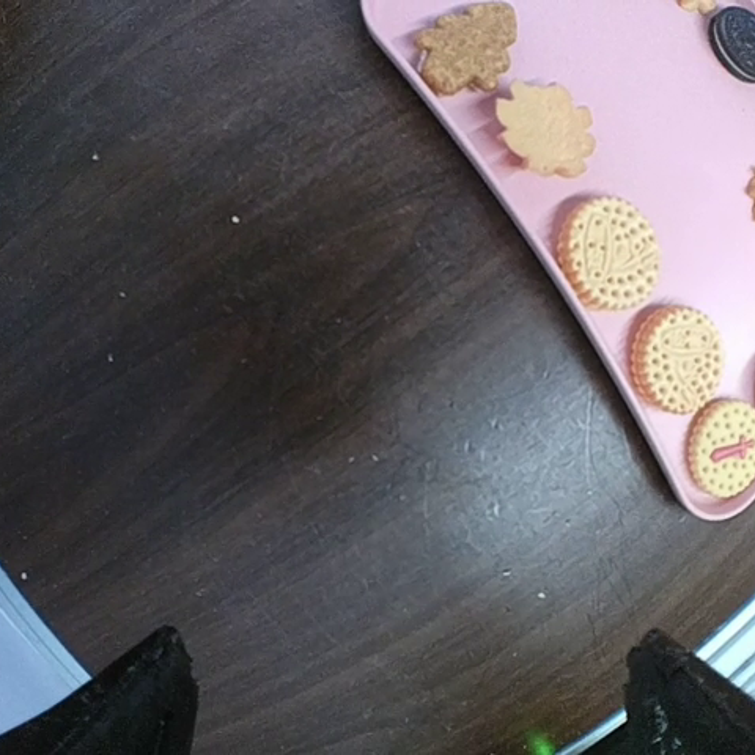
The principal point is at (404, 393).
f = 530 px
what's the x/y/z offset of the tan leaf-shaped cookie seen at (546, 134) from the fingertips in centimetres? camera axes: x right, y up, z backward
5.5, 15.7, -9.7
